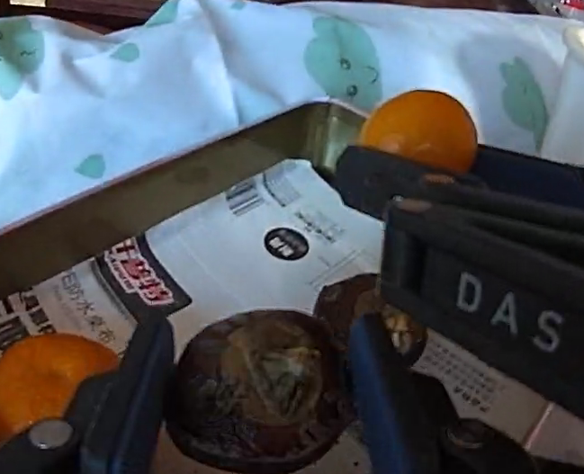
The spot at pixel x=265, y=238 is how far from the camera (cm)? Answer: 22.9
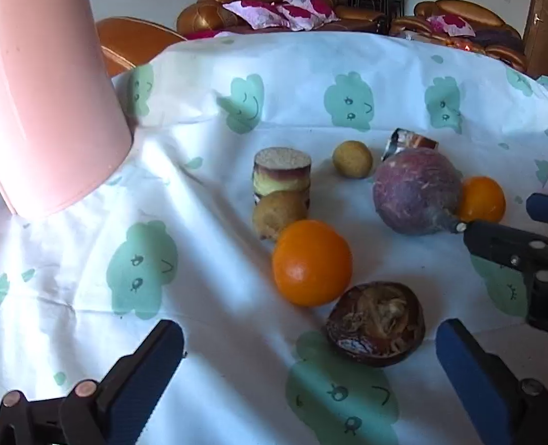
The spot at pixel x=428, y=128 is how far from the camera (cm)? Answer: 23.9
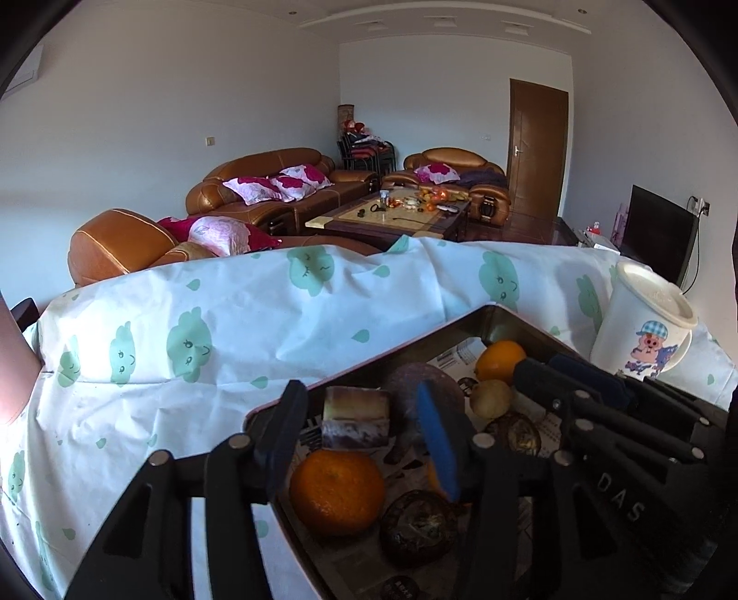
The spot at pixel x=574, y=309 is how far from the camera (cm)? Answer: 22.6
